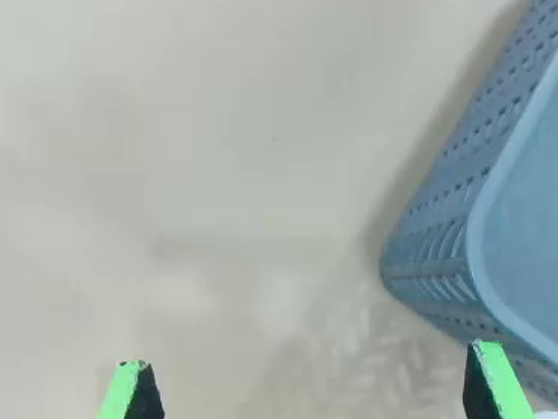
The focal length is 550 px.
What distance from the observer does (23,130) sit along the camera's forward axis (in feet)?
0.81

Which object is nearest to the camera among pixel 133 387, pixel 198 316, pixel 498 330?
pixel 133 387

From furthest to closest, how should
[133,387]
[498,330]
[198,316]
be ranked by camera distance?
1. [198,316]
2. [498,330]
3. [133,387]

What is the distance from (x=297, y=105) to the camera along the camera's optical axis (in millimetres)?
259

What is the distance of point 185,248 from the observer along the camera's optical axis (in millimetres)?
246

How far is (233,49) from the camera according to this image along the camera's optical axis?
0.855 ft

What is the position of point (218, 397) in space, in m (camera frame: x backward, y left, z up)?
(-0.238, 0.028, -0.084)

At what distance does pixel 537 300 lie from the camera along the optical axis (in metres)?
0.25

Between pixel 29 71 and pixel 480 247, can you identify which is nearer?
pixel 480 247

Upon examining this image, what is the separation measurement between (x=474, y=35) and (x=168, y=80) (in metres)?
0.16

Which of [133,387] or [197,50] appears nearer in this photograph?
[133,387]

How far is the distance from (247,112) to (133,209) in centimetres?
6.9

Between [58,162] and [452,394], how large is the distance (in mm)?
218

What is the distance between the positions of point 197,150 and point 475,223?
152mm

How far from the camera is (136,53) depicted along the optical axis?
256 millimetres

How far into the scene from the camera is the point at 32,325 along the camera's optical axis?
0.770 ft

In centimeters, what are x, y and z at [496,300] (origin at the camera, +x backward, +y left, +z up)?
(-12.8, -5.4, -2.3)

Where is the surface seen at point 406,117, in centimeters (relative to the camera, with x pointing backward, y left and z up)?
(-26.4, -6.2, 4.6)

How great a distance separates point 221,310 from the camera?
9.59 inches

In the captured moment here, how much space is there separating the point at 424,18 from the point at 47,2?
198mm

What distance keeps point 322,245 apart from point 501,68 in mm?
118

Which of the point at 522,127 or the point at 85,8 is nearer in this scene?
the point at 522,127

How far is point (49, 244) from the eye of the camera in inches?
9.47
